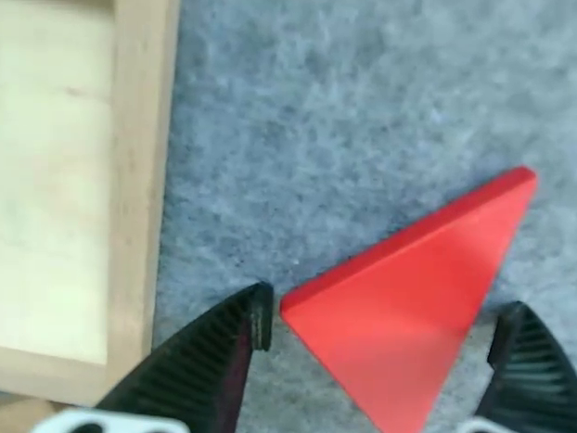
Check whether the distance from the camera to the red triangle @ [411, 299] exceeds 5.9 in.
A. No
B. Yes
A
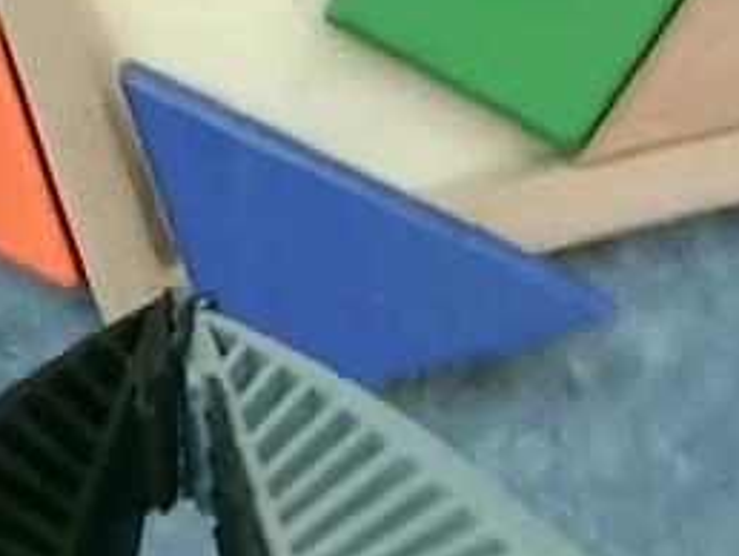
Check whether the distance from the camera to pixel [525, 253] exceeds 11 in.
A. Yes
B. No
B
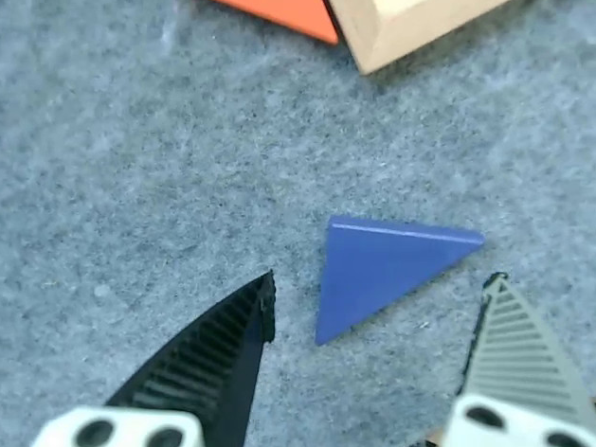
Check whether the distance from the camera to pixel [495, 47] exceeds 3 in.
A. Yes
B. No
A
